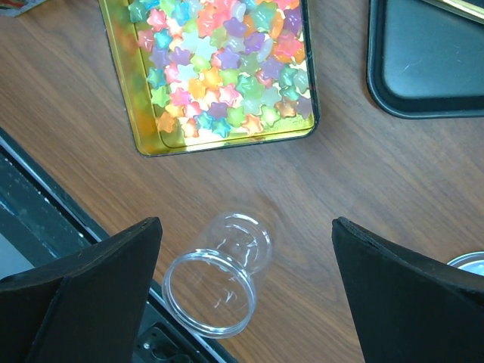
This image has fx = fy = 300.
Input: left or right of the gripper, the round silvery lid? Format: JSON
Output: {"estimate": "right"}
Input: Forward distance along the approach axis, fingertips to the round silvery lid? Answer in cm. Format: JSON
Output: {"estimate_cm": 4.0}
